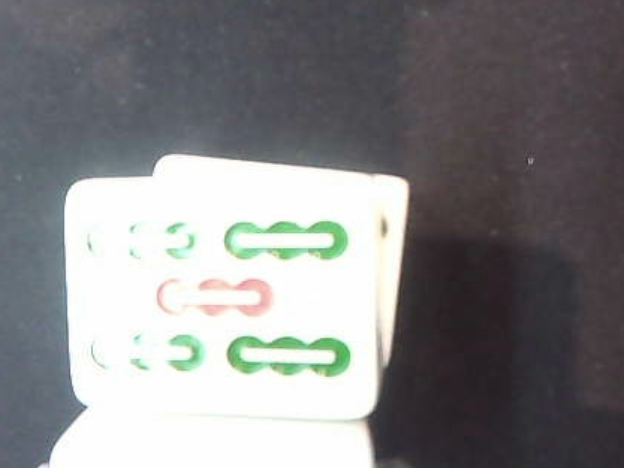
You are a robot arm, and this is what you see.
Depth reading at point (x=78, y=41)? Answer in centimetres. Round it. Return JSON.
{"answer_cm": 14}

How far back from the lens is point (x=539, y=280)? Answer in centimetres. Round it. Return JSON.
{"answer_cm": 13}

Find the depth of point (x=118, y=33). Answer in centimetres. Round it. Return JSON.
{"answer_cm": 14}

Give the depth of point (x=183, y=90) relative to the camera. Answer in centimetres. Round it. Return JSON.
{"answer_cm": 14}

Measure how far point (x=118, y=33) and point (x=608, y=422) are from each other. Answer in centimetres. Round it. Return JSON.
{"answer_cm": 12}

